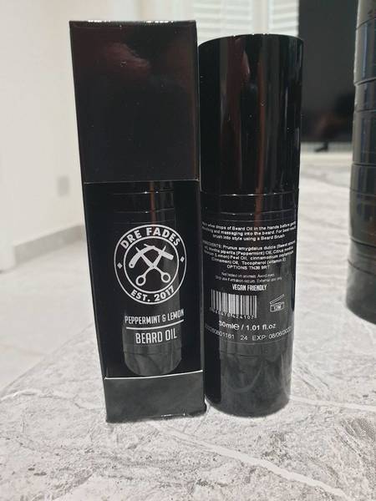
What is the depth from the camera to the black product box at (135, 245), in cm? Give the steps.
Opposite edges: (133, 20), (146, 420)
True span parallel to the image plane: about 14.9 cm
Span in pixels = sqrt((146 - 133)^2 + (420 - 20)^2) = 400 px
Focal length: about 380 px
Distance from the camera = focal length * true span / span in pixels = 380 * 14.9 / 400 = 14.2 cm
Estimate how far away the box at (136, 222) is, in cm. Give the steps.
Opposite edges: (134, 21), (141, 419)
True span parallel to the image plane: about 14.8 cm
Span in pixels = sqrt((141 - 134)^2 + (419 - 21)^2) = 398 px
Distance from the camera = focal length * true span / span in pixels = 380 * 14.8 / 398 = 14.1 cm
